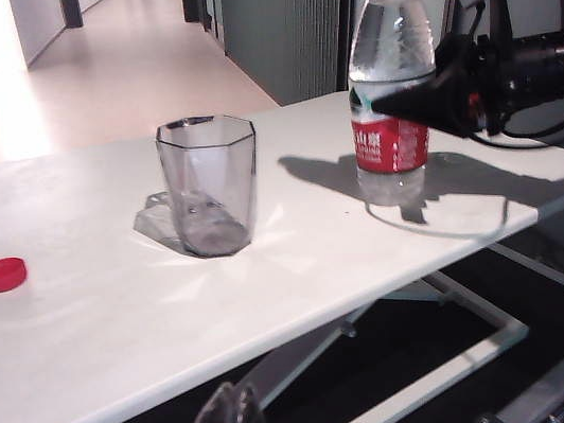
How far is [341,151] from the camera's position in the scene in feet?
2.040

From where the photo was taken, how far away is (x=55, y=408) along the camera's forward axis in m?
0.277

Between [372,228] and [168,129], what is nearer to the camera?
[168,129]

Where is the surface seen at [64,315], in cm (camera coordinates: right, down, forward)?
(-15.7, 7.5, 35.0)

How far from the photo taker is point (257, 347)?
0.320 m

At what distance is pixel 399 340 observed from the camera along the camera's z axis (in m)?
0.613

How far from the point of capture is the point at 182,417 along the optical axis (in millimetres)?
476

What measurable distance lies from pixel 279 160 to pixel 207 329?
30.7cm

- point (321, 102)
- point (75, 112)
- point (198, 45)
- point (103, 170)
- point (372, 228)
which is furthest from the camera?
point (198, 45)

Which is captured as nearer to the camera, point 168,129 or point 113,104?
point 168,129

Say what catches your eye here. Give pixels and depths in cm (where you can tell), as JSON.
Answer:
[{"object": "bottle", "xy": [390, 148], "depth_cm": 45.1}, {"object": "red cap", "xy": [3, 272], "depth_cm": 37.7}, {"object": "clear faceted tumbler", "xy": [208, 183]}]

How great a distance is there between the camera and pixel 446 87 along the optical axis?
0.397 metres

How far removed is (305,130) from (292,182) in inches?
7.02

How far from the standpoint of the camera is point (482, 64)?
397 mm

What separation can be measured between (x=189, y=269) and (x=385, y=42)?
0.251 m

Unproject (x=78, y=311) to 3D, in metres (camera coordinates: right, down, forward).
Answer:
(-0.148, 0.073, 0.353)

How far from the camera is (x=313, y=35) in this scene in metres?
2.510

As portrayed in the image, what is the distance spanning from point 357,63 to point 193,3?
17.501 feet
